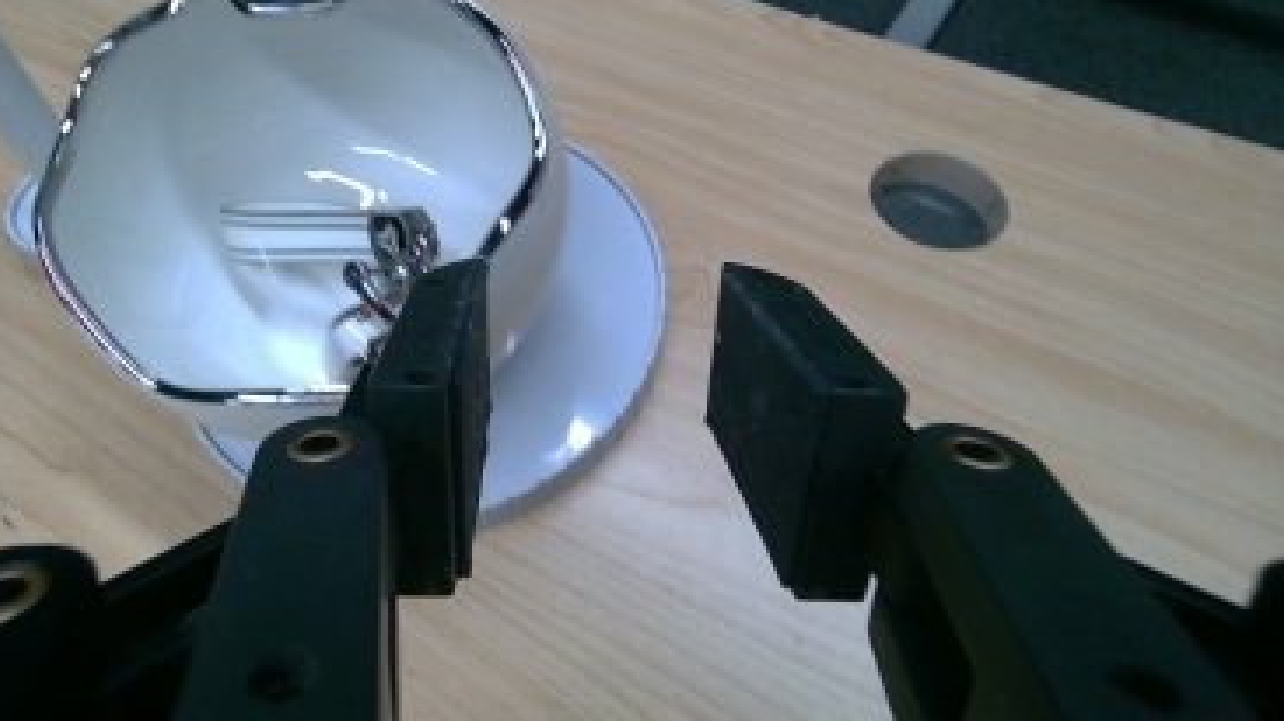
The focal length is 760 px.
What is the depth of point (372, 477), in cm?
6.6
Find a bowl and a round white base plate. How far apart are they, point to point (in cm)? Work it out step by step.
Bowl: pixel (309, 152), depth ≈ 25.1 cm
Round white base plate: pixel (572, 379), depth ≈ 23.9 cm
Gap in the image plane ≈ 11.3 cm
Depth gap = 25.1 - 23.9 = 1.2 cm
Total distance = √(gap in the image plane² + depth gap²) = √(11.3² + 1.2²) = 11.4 cm
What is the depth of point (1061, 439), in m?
0.233
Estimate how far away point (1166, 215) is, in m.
0.280
